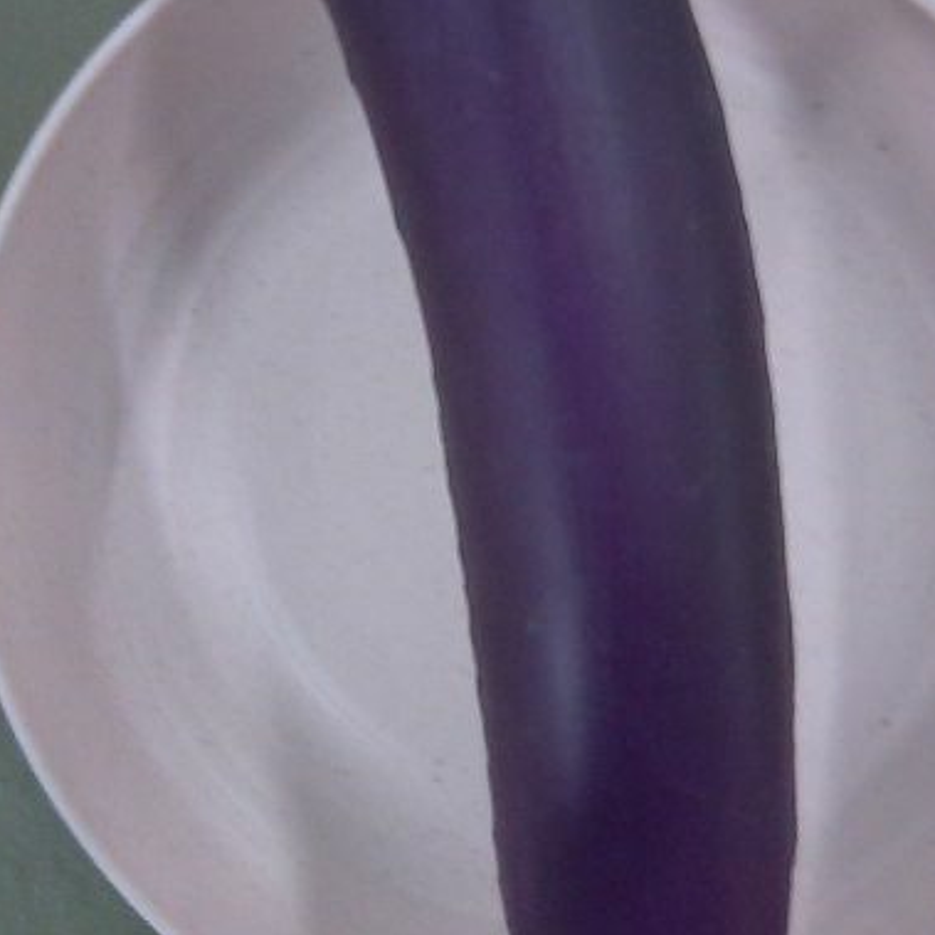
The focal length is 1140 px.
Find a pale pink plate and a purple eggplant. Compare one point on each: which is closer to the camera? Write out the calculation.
Pale pink plate: at (149, 536), depth: about 22.4 cm
Purple eggplant: at (571, 415), depth: about 9.4 cm
Depths: 9.4 < 22.4
Answer: purple eggplant
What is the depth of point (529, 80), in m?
0.091
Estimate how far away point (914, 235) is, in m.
0.202
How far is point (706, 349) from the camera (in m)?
0.096
